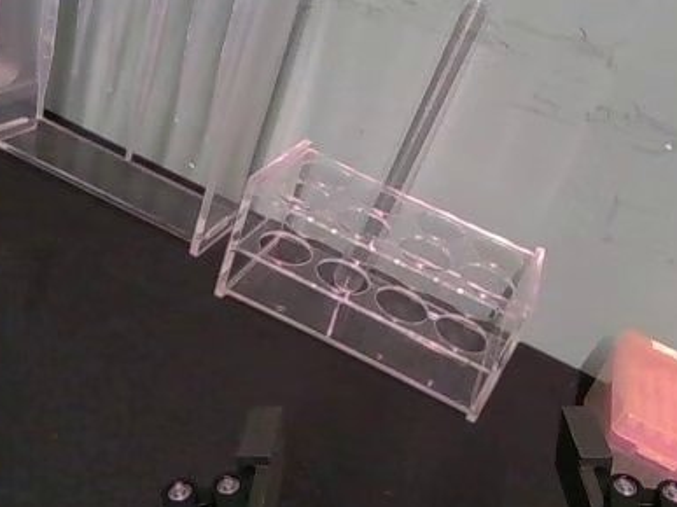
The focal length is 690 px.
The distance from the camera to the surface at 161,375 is 32.4 cm.
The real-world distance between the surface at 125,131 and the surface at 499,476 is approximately 32.9 cm.
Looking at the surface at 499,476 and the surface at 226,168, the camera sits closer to the surface at 499,476.
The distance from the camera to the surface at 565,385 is 41.4 cm.
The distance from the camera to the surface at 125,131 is 48.0 cm.
